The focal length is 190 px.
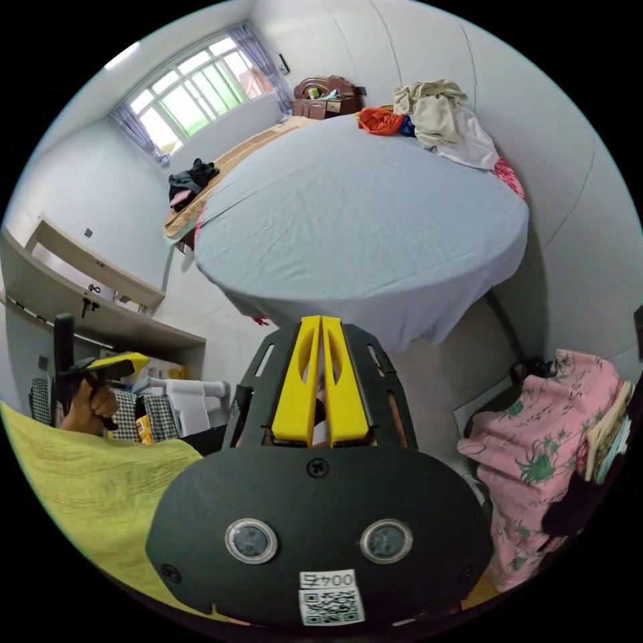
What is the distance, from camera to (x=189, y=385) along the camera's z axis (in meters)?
1.06
